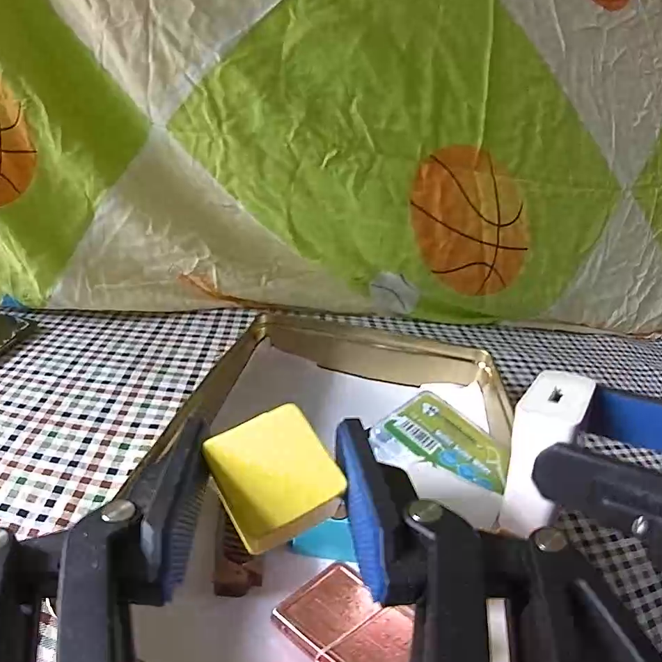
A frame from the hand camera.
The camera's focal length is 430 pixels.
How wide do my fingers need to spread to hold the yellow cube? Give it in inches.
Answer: approximately 1.1 in
